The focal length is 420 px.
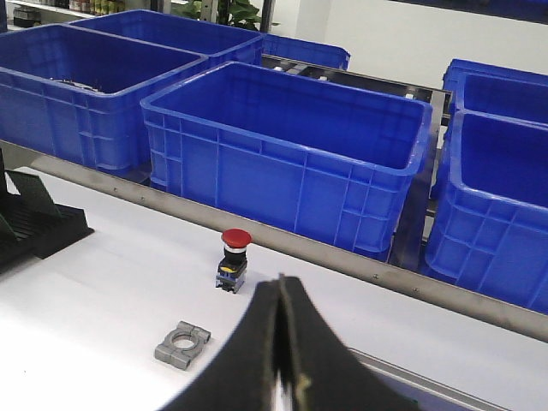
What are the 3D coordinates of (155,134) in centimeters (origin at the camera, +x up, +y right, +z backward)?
(9.5, -18.8, -64.8)

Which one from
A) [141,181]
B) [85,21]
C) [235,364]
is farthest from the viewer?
[85,21]

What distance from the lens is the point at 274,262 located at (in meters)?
0.607

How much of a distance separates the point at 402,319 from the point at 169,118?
1.399ft

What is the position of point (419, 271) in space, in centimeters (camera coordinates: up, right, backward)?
(-10.4, 19.8, -58.8)

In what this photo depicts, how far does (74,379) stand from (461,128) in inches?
23.97

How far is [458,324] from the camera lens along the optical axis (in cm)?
54.1

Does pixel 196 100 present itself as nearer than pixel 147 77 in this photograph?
Yes

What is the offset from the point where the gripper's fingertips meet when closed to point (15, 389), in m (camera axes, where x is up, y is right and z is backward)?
(-0.136, -0.229, -0.250)

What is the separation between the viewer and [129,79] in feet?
3.206

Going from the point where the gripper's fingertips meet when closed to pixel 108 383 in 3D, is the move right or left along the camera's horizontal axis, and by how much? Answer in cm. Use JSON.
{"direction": "left", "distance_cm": 15.6}

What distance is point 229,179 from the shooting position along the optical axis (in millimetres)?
636

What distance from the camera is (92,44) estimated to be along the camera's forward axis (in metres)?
0.977

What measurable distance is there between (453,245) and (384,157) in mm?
291

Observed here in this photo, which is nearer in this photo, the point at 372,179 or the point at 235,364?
the point at 235,364

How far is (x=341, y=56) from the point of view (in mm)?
1699

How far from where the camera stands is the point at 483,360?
0.491 m

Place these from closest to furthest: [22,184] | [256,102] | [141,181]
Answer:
[22,184], [141,181], [256,102]

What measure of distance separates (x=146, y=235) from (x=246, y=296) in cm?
19.0

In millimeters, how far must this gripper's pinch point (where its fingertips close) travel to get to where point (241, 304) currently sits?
414

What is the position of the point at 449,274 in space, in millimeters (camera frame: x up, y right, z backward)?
(-104, 229, -562)

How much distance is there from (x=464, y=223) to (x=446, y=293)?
0.350 feet

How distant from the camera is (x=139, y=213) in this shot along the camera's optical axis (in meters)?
0.676

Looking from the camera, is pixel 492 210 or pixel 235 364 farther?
pixel 492 210

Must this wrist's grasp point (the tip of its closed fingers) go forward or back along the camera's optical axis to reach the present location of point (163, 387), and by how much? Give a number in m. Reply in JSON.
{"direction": "forward", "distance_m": 0.277}

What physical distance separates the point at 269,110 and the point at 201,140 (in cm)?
26.0

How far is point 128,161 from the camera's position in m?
0.740
